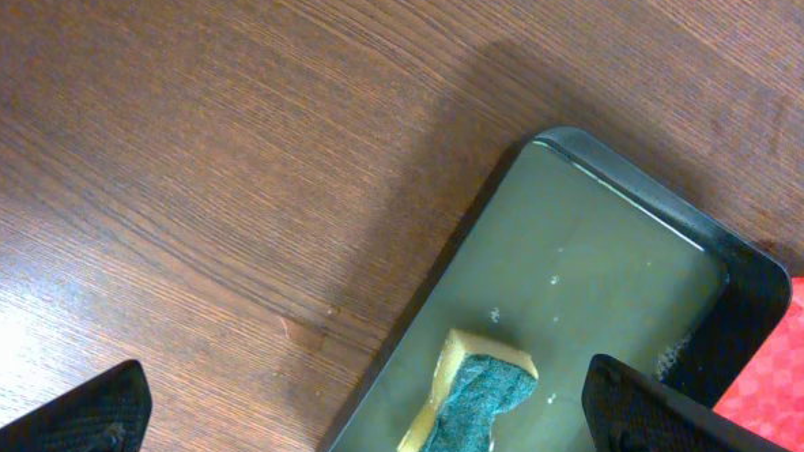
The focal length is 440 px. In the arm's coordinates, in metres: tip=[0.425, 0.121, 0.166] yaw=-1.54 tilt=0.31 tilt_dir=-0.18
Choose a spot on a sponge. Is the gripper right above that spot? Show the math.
Sponge: pixel (484, 379)
Going straight down, the gripper lands at: (349, 236)
Offset right in the picture ≈ 0.078 m
Offset up in the picture ≈ -0.078 m
Picture right, in the arm's axes = (cos(yaw), sin(yaw)) = (cos(-1.54), sin(-1.54)) = (0.031, -1.000)
Picture up, in the arm's axes = (-sin(yaw), cos(yaw)) = (1.000, 0.031)
Move = offset right × picture right + offset up × picture up = 0.078 × (0.031, -1.000) + (-0.078) × (1.000, 0.031) = (-0.076, -0.080) m
New position = tip + move = (0.425, 0.121) + (-0.076, -0.080) = (0.349, 0.041) m
Length of the move = √((-0.076)² + (-0.080)²) = 0.110 m
Lined up (within 0.02 m)? 0.110 ≥ 0.02, so no
